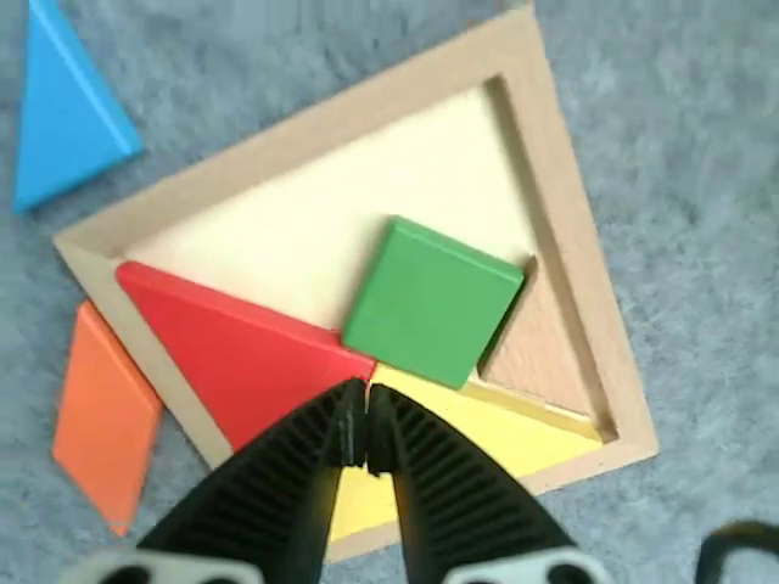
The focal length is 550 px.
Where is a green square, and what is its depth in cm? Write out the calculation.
Pixel: (433, 299)
Endpoints: (405, 371), (460, 242)
Apparent size = √((460 - 405)² + (371 - 242)²) = 140 px
Physical size ≈ 3.7 cm
Distance = focal length × physical size / apparent size = 550 × 3.7 / 140 = 14.5 cm
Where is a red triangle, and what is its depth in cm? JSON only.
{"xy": [248, 352], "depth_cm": 14.2}
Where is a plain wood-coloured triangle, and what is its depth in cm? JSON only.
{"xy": [534, 352], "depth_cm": 14.9}
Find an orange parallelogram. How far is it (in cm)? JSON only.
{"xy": [107, 426], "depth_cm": 15.2}
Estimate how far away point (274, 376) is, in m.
0.14
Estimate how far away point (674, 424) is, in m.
0.16
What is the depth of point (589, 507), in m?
0.17
